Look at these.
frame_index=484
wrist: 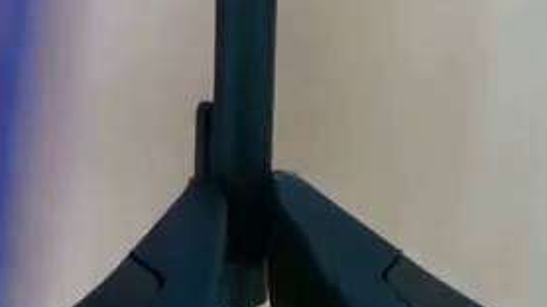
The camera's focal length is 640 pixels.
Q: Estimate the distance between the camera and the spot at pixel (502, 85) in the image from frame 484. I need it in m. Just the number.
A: 0.192
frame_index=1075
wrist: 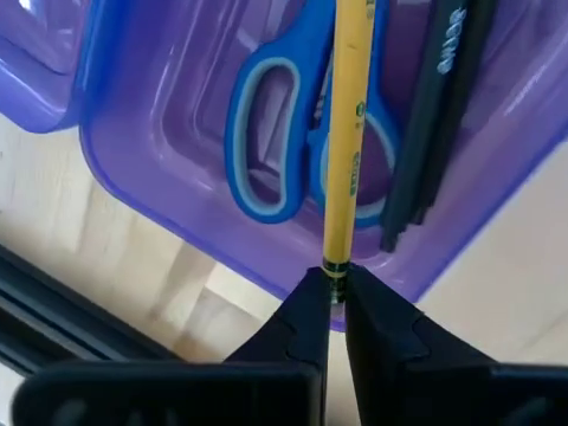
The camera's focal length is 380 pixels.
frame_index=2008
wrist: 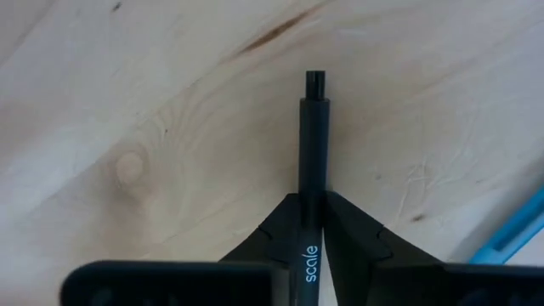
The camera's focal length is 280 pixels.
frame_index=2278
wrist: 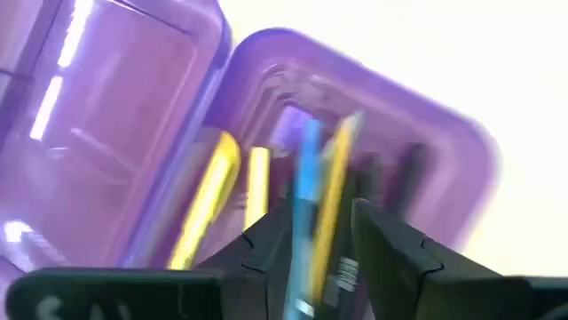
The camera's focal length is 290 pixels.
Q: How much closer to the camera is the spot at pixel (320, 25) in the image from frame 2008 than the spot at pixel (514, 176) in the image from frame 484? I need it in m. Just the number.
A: 0.100
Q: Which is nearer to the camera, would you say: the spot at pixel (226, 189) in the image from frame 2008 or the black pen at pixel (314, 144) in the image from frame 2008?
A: black pen at pixel (314, 144) in the image from frame 2008
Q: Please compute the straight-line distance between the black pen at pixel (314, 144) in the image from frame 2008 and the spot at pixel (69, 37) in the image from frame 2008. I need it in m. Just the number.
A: 0.103
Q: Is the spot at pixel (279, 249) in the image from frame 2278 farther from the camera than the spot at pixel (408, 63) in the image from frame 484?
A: nope
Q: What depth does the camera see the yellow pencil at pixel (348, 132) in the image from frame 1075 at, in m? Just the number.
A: 0.083
